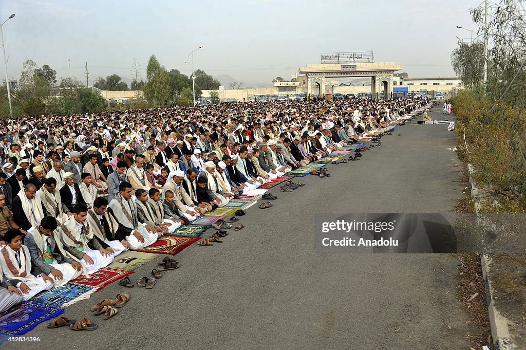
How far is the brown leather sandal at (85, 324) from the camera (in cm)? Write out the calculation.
Edges: (69, 325), (96, 324)
True span ≈ 25.2 cm
Span in the image = √((96 − 69)² + (325 − 324)²) = 27 px
Focal length ≈ 450 px
Depth = focal length × true span / span in the image = 450 × 25.2 / 27 = 420.0 cm
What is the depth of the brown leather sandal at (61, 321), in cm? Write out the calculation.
Edges: (47, 325), (75, 320)
True span ≈ 26.3 cm
Span in the image = √((75 − 47)² + (325 − 320)²) = 28 px
Depth = focal length × true span / span in the image = 450 × 26.3 / 28 = 422.7 cm
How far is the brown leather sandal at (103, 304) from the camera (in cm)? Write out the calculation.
Edges: (90, 309), (116, 301)
True span ≈ 27.0 cm
Span in the image = √((116 − 90)² + (309 − 301)²) = 27 px
Depth = focal length × true span / span in the image = 450 × 27.0 / 27 = 450.0 cm
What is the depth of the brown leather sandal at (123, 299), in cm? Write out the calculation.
Edges: (115, 298), (130, 298)
True span ≈ 15.6 cm
Span in the image = 130 − 115 = 15 px
Depth = focal length × true span / span in the image = 450 × 15.6 / 15 = 468.0 cm
